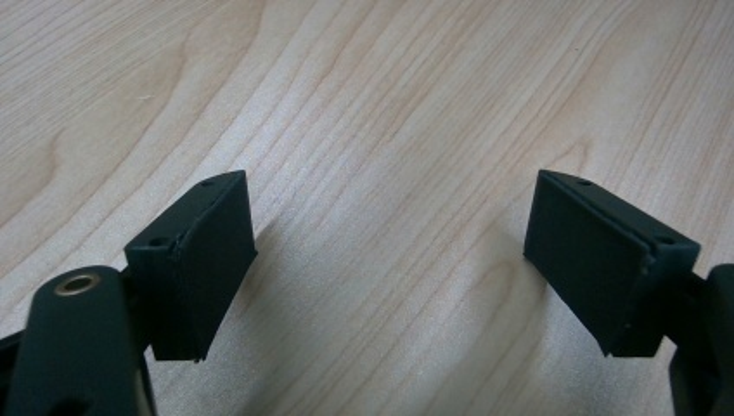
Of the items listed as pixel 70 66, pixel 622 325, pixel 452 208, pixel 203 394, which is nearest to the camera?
pixel 622 325

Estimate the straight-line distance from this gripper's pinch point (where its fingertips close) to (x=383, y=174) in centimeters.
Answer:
0.9

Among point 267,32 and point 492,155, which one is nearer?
point 492,155

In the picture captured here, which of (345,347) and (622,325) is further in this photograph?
(345,347)

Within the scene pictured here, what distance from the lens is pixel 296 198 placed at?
0.111m

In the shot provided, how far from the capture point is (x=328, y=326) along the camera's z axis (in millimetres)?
96

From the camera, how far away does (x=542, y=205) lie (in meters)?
0.089

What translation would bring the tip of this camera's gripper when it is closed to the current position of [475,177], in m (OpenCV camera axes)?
(0.028, -0.005, 0.007)

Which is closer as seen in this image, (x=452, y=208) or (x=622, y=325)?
(x=622, y=325)

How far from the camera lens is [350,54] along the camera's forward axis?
134 mm

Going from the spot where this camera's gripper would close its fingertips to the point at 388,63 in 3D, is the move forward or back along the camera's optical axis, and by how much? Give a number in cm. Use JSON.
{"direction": "forward", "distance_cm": 2.5}

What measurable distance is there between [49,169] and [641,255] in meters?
0.153

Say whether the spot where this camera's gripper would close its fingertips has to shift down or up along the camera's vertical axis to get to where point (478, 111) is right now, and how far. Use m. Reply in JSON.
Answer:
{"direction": "up", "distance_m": 0.027}

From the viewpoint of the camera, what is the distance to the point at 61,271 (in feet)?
0.331

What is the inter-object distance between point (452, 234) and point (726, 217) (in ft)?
0.269

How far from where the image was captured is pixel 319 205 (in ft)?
0.361

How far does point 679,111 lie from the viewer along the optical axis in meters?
0.126

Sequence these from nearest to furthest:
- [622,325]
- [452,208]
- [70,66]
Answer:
[622,325] < [452,208] < [70,66]

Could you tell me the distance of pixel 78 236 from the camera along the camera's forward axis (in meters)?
0.105

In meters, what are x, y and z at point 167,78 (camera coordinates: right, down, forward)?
(-0.069, -0.045, 0.128)

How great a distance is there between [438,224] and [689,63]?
115mm

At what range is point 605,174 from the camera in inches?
4.55

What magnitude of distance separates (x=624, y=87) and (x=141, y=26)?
6.92 inches

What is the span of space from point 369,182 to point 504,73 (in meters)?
0.064

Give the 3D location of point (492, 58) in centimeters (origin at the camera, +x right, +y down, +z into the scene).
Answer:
(4.5, -5.4, 13.4)

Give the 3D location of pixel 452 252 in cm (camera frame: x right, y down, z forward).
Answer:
(2.4, 1.2, 10.5)

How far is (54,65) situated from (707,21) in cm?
24.1
